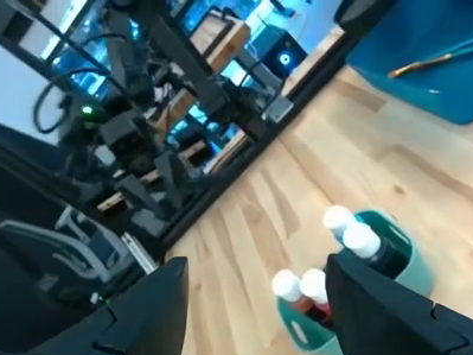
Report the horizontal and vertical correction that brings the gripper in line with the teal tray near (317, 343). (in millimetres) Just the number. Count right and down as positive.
(82, 222)
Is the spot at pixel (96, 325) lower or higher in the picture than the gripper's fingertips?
lower
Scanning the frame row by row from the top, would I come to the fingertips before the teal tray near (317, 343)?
yes
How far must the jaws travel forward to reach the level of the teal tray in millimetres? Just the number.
238
